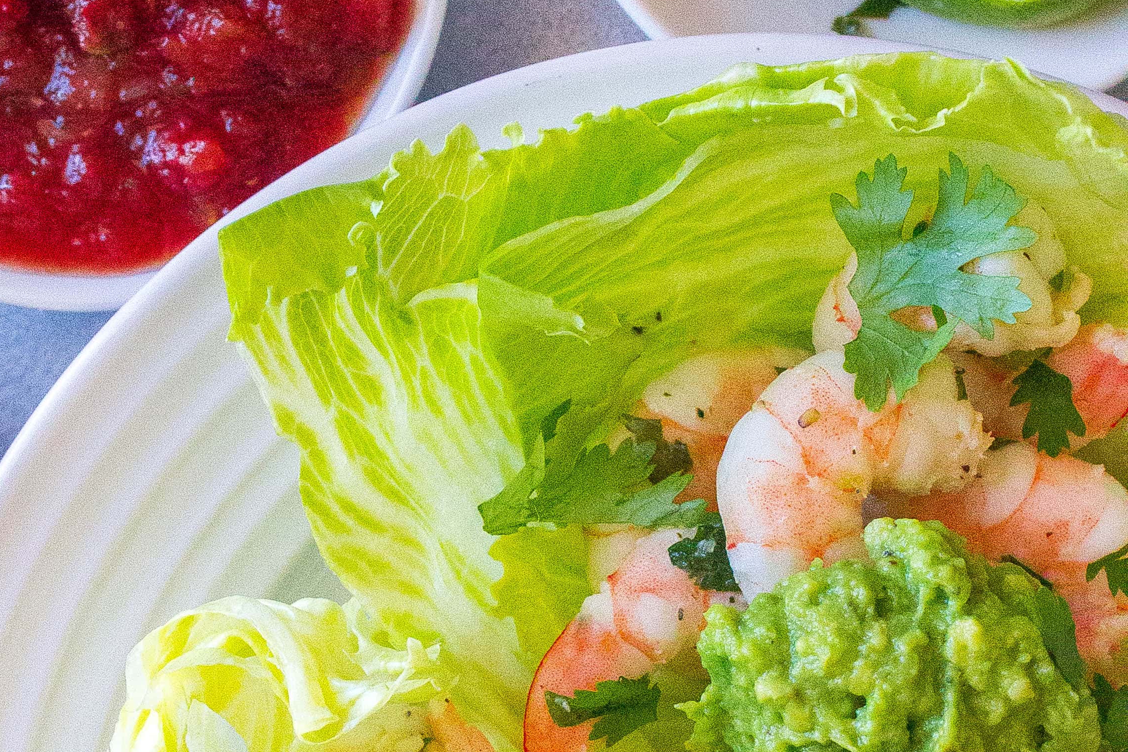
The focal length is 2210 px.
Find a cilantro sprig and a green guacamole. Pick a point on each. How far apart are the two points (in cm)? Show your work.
Cilantro sprig: at (925, 269), depth ~ 31.1 cm
Green guacamole: at (897, 700), depth ~ 30.0 cm
Offset across the image ~ 6.1 cm
Depth offset = 31.1 - 30.0 = 1.1 cm
Distance = sqrt(offset across the image**2 + depth offset**2) = sqrt(6.1**2 + 1.1**2) = 6.2 cm
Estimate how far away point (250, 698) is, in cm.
34.5
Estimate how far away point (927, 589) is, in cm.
30.0
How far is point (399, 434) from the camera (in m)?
0.336
